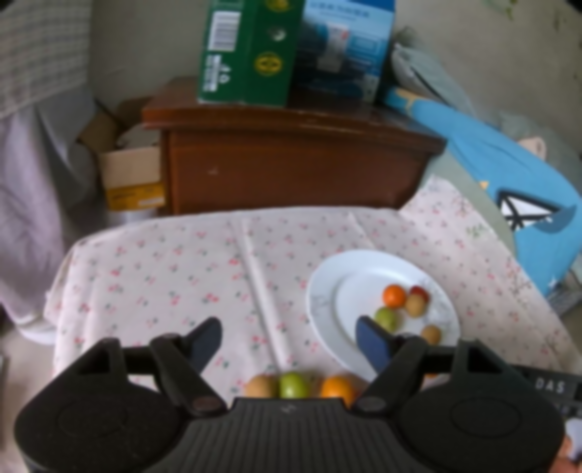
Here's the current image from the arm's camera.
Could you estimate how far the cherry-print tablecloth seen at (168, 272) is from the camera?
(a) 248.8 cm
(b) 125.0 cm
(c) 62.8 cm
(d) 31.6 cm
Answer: d
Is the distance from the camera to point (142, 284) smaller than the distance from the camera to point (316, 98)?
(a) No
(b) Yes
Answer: b
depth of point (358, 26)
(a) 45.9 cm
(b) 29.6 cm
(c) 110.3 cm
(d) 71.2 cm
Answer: a
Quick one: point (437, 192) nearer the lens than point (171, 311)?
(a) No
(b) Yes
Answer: a
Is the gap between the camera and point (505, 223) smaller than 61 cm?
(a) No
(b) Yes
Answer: b
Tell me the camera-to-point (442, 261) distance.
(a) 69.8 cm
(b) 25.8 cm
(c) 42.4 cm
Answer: c
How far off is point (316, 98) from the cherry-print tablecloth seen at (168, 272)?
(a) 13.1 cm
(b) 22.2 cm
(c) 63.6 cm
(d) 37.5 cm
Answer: d
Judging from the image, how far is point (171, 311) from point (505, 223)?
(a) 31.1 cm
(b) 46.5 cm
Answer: b
